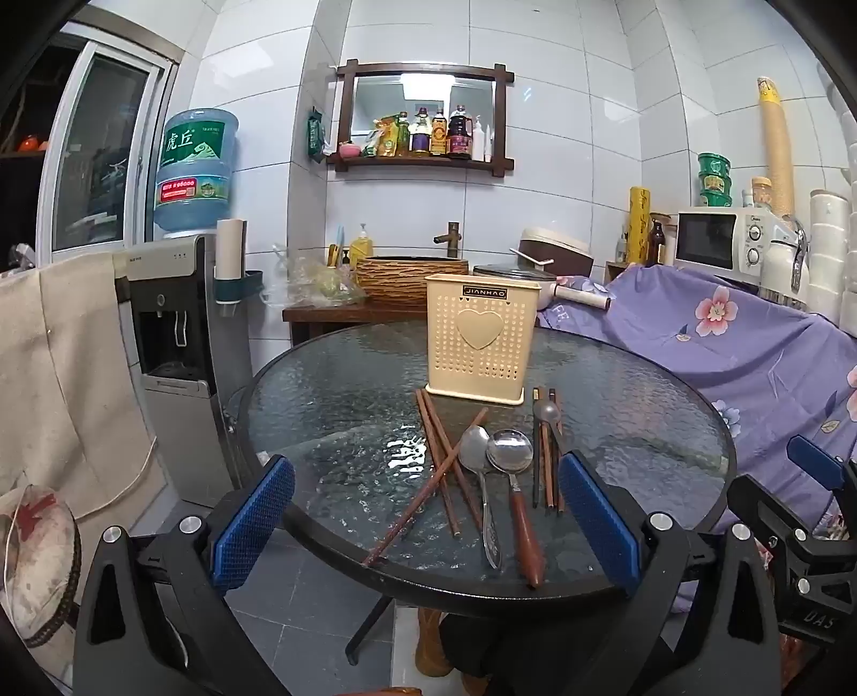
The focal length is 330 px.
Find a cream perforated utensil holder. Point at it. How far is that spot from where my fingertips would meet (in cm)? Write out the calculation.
Where the fingertips would meet: at (426, 445), depth ≈ 13.1 cm
Cream perforated utensil holder: at (476, 342), depth ≈ 40.8 cm
Ahead = object depth - fingertip depth = 40.8 - 13.1 = 27.7 cm
Right of the fingertips ≈ 6.2 cm
Down from the fingertips ≈ -5.7 cm
Total distance = sqrt(ahead^2 + right^2 + down^2) = sqrt(27.7^2 + 6.2^2 + (-5.7)^2) = 29.0 cm
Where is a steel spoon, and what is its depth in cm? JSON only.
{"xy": [474, 454], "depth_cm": 30.0}
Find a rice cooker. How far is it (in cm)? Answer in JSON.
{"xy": [557, 249], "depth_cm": 110.3}
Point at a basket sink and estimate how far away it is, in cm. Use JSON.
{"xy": [410, 275], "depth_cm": 95.8}
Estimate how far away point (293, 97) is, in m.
0.76
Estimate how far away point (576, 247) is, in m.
1.13
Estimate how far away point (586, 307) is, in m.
0.92
